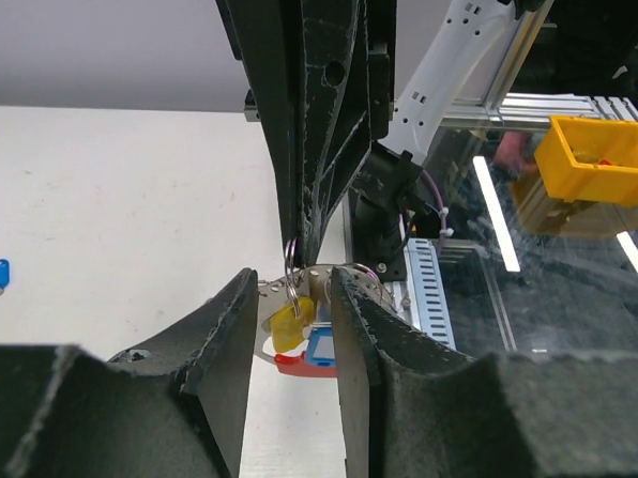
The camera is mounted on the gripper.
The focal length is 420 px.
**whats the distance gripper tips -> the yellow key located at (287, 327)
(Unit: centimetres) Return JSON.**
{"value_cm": 4.9}

